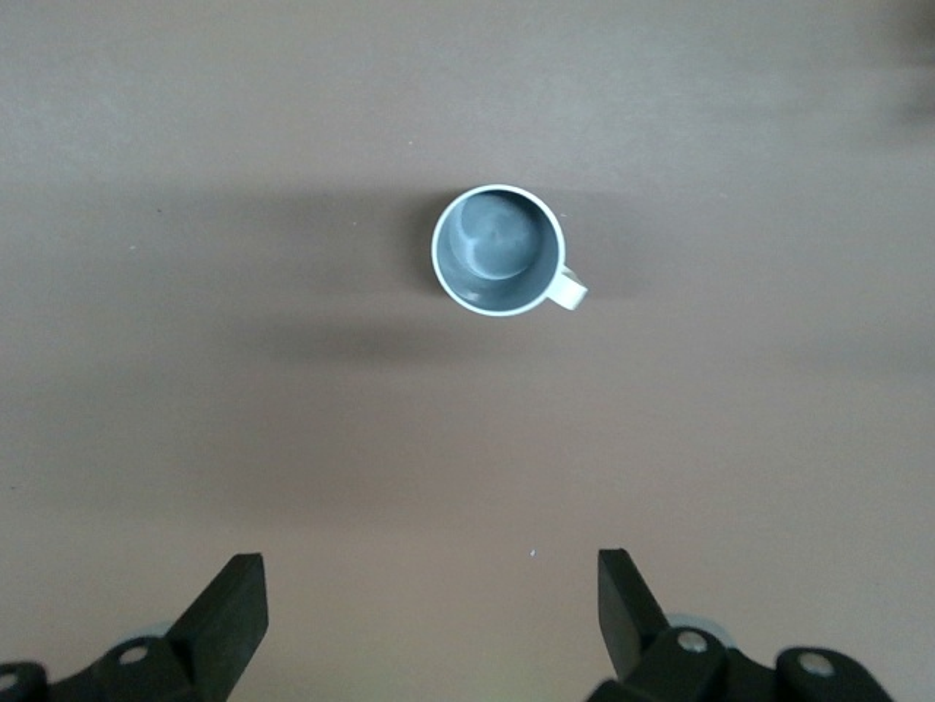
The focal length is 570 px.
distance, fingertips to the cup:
30.9cm.
